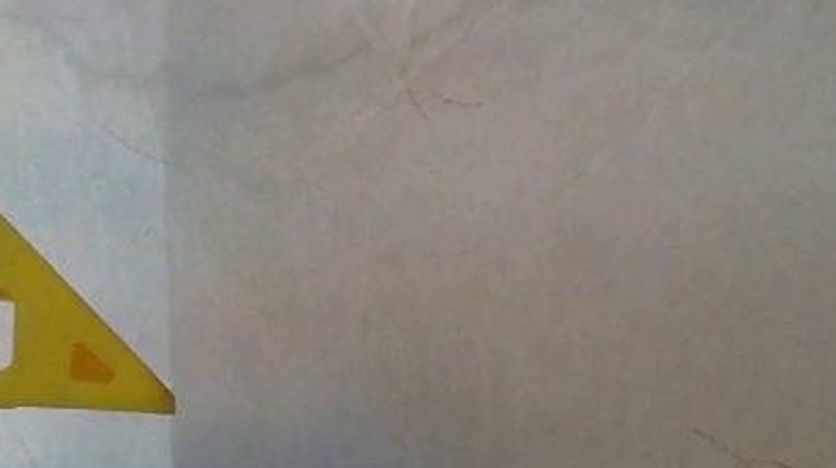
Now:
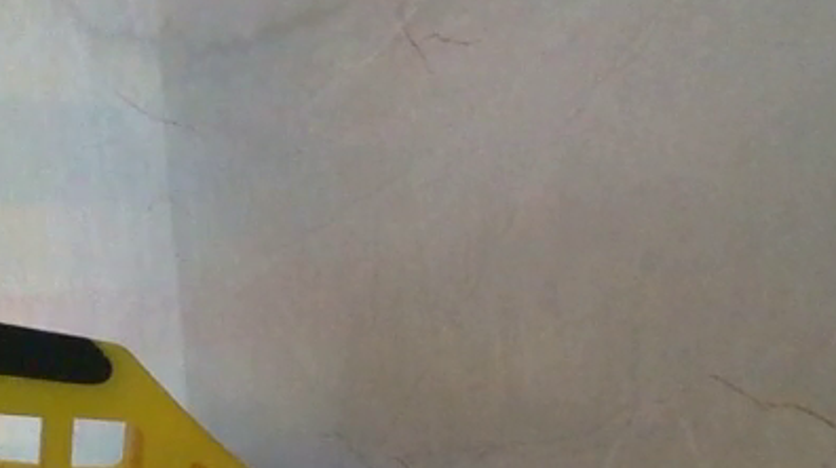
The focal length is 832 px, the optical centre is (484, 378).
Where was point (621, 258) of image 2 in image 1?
[612, 316]
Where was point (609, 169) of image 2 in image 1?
[603, 232]
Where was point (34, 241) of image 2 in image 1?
hidden
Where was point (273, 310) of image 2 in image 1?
[258, 350]
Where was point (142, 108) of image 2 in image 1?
[131, 144]
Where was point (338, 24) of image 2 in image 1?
[340, 78]
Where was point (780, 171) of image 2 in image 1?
[766, 244]
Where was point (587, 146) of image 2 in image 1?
[583, 209]
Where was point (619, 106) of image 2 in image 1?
[615, 174]
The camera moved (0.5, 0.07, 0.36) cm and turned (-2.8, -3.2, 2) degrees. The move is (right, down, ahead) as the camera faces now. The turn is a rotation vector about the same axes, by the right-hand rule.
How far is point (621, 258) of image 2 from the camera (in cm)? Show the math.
Match in image 1: (612, 316)
Lens distortion: small
Without the rotation = (612, 316) rotated by (2.8, 3.2, -2) degrees = (658, 269)
Shift in x = 658 - 621 = 37 px
Pixels from centre = 658 - 484 = 174 px
Depth = (focal length * move right - pixels from centre * move ahead) / shift = (832 * 0.5 - 174 * 0.36) / 37 = (416 - 62.64) / 37 = 353.36 / 37 = 9.6 cm
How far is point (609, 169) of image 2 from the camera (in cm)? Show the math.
Match in image 1: (603, 232)
Lens distortion: small
Without the rotation = (603, 232) rotated by (2.8, 3.2, -2) degrees = (646, 183)
Shift in x = 646 - 609 = 37 px
Pixels from centre = 646 - 484 = 162 px
Depth = (focal length * move right - pixels from centre * move ahead) / shift = (832 * 0.5 - 162 * 0.36) / 37 = (416 - 58.32) / 37 = 357.68 / 37 = 9.7 cm
